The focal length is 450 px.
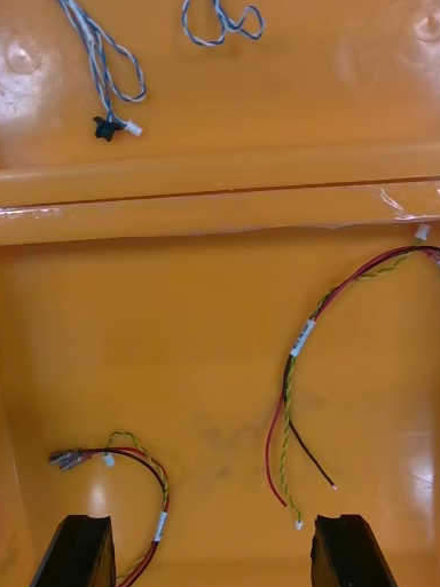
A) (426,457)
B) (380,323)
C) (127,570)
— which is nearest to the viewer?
(380,323)

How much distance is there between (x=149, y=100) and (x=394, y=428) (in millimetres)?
239

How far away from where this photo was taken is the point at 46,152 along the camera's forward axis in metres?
0.245

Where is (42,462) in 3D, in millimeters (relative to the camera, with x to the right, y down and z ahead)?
(-115, 111, 288)

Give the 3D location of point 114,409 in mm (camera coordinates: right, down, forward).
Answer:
(-66, 72, 278)

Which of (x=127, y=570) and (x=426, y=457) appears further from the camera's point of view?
(x=127, y=570)

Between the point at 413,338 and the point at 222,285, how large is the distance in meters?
0.116

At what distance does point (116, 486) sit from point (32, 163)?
206 mm

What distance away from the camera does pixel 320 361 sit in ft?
0.884

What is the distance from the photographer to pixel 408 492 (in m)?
0.290

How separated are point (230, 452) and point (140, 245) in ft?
0.464

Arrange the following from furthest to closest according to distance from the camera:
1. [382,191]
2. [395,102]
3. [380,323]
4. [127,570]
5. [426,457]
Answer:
[127,570]
[426,457]
[380,323]
[395,102]
[382,191]

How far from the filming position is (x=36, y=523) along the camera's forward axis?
0.299m

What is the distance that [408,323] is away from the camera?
264mm

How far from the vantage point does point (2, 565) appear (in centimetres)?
27.2

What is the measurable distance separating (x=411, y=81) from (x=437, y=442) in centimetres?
21.1

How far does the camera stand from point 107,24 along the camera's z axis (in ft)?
0.754

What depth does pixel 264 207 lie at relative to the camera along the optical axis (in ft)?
0.615

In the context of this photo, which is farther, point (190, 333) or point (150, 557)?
point (150, 557)

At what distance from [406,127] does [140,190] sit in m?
0.148

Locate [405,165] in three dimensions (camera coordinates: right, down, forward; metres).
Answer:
(0.074, -0.052, 0.184)

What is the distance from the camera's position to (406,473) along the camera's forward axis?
0.287 m

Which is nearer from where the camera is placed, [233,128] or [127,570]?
[233,128]
